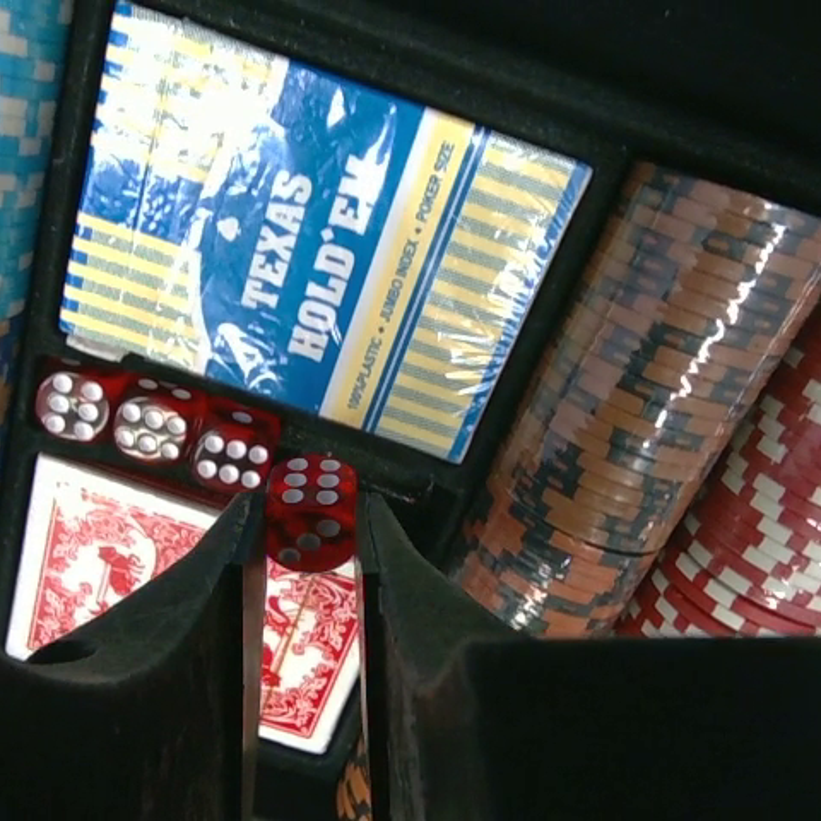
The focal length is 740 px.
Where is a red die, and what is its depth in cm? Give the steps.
Location: (310, 508)
Opposite edges: (311, 455), (311, 572)
Size in pixels = 572 - 455 = 117 px
Physical size ≈ 2.4 cm
Distance = focal length * physical size / size in pixels = 740 * 2.4 / 117 = 15.2 cm
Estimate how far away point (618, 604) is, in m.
0.153
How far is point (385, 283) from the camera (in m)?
0.146
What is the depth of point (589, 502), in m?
0.140
